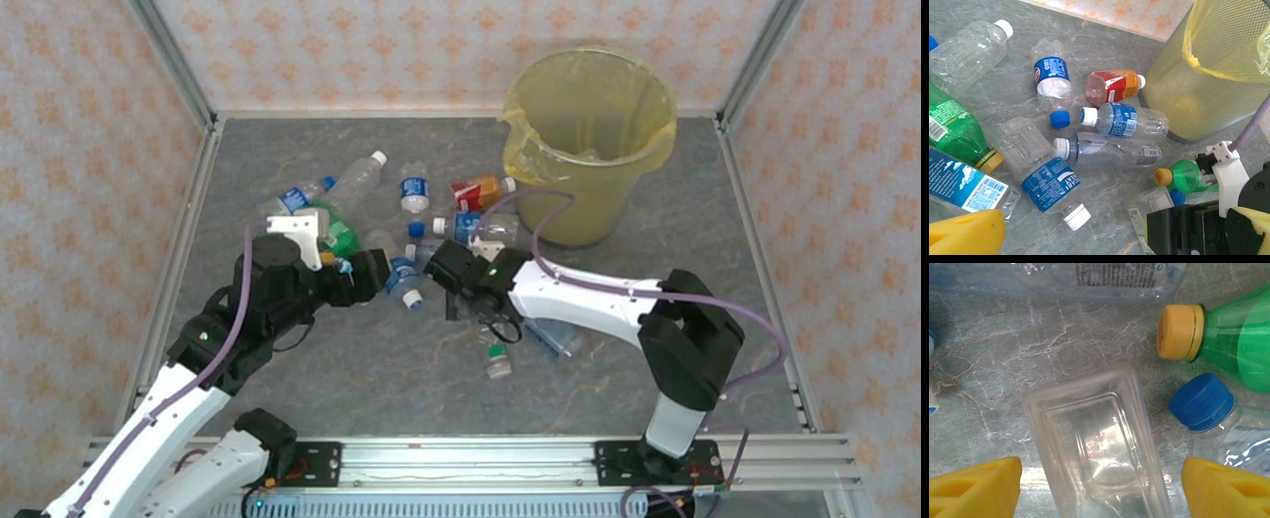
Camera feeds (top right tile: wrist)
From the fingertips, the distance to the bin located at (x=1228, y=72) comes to 31 cm.
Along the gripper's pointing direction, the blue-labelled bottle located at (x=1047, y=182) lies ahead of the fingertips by 15 cm.
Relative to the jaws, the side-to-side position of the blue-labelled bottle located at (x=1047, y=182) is 8 cm to the left.
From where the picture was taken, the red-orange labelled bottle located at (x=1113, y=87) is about 40 cm away.
